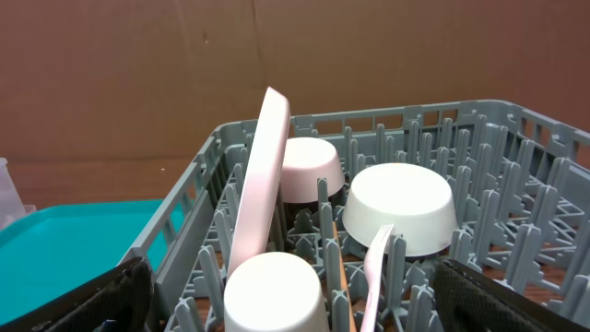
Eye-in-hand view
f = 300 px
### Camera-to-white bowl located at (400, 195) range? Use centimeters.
28.5 centimetres.

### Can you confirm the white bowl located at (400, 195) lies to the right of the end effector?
Yes.

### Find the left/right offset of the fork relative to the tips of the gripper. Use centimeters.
Right: 6.6 centimetres.

